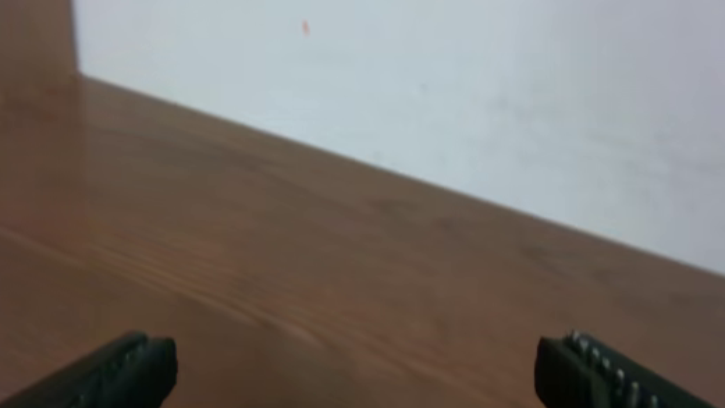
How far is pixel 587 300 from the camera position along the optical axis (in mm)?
530

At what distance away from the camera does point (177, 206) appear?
49.0 centimetres

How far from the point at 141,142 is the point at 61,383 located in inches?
22.61

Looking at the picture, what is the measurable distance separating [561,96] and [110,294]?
55.5cm

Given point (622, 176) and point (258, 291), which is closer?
point (258, 291)

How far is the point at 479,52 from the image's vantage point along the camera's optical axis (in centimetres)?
57.7

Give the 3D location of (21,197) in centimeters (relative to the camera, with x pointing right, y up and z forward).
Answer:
(-34.0, 0.7, 44.3)

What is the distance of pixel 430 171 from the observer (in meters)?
0.671

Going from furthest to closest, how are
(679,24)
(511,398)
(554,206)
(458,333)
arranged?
(554,206)
(679,24)
(458,333)
(511,398)

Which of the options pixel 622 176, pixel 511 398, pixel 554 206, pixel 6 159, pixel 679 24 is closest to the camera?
pixel 511 398

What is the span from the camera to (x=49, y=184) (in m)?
0.469

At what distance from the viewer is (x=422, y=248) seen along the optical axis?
536 millimetres

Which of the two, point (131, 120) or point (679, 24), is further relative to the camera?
point (131, 120)

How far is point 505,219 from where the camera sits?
2.100 ft

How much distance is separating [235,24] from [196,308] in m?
0.416

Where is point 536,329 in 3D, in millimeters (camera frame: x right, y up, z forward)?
(179, -129, 467)

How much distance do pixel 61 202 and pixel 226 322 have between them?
0.744 feet

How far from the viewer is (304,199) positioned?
0.560m

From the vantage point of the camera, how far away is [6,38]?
574 millimetres

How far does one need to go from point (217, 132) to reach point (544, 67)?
1.484ft

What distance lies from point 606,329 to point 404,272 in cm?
22.9

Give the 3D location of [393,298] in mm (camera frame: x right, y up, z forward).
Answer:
(30, -95, 453)

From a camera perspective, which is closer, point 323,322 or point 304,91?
point 323,322
